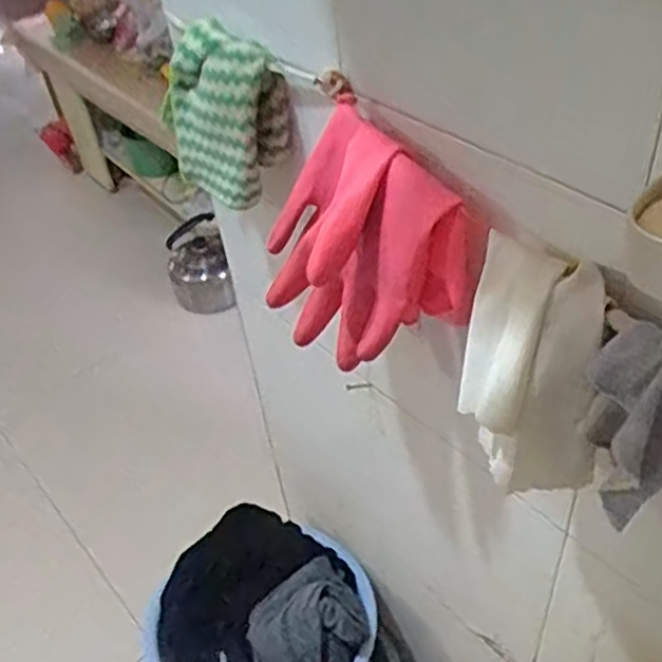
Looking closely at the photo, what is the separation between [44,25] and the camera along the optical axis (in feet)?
6.211

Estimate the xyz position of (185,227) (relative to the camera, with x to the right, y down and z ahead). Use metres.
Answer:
(-0.380, -0.270, 1.937)

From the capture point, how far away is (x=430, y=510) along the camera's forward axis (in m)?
0.826

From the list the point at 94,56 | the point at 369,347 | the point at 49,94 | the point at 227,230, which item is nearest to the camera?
the point at 369,347

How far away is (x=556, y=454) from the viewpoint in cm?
45.4

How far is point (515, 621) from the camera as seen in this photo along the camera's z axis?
0.790m

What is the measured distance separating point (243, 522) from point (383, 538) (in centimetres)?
23.7

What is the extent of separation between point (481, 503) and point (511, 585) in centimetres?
11.2

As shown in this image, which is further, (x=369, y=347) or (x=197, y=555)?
(x=197, y=555)

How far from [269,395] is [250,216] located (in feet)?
1.053

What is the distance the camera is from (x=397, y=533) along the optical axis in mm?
949

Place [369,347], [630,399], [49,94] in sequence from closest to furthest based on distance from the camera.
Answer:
1. [630,399]
2. [369,347]
3. [49,94]

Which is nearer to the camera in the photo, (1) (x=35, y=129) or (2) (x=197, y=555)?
(2) (x=197, y=555)

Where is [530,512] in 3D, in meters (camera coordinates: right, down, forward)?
(0.179, 0.163, 0.658)

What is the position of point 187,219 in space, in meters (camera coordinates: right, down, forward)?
(-0.378, -0.295, 1.956)

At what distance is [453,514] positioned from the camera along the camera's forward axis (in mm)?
775

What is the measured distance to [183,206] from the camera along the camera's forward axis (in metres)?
1.971

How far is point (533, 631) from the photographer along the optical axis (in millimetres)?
771

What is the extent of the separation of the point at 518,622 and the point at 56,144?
216.9 cm

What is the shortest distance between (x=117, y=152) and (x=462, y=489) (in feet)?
6.262

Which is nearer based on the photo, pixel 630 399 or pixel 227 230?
pixel 630 399

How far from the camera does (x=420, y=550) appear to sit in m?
0.898

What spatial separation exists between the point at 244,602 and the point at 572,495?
24.37 inches
